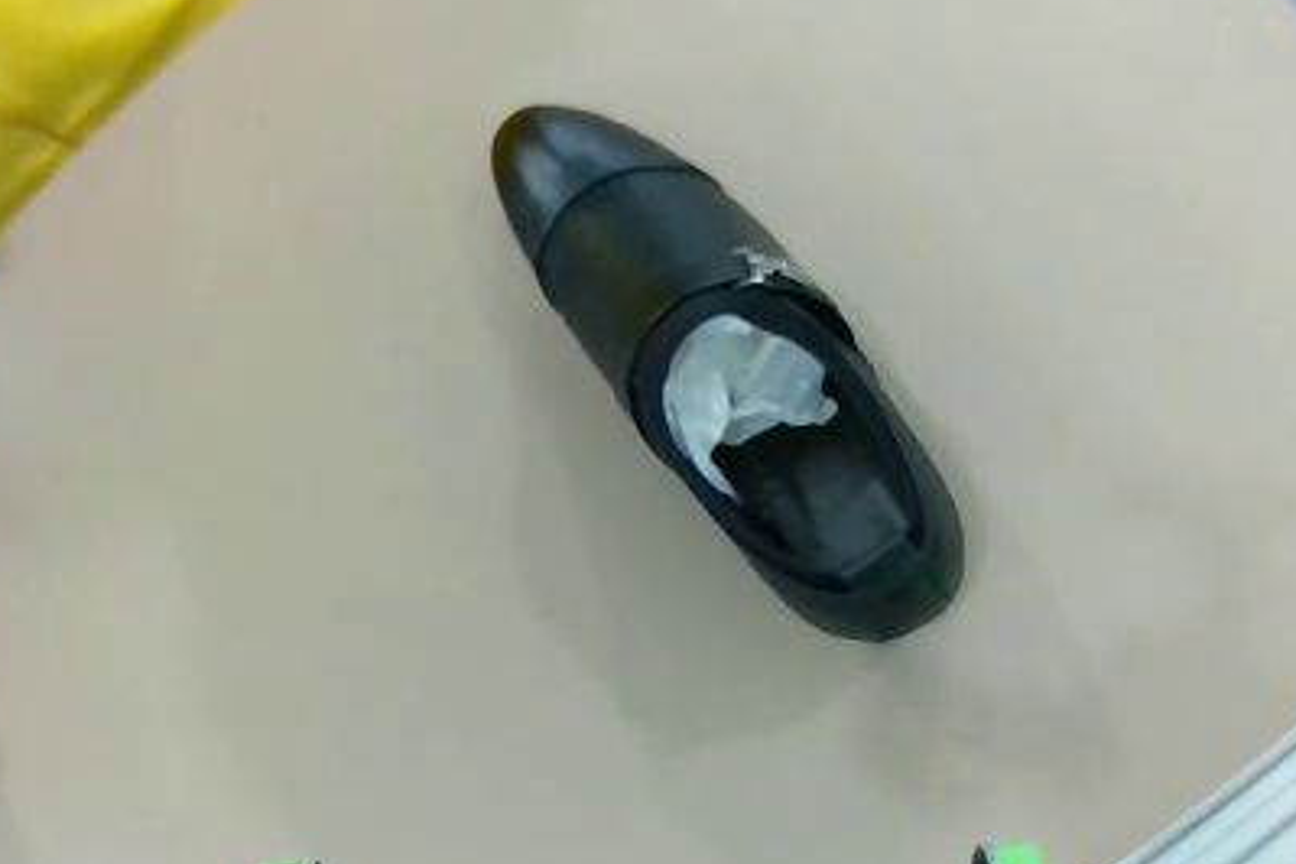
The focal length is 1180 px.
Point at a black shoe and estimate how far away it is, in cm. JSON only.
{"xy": [839, 511], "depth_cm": 41.4}
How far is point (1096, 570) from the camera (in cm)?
43.5
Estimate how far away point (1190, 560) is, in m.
0.425
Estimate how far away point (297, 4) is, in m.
0.569
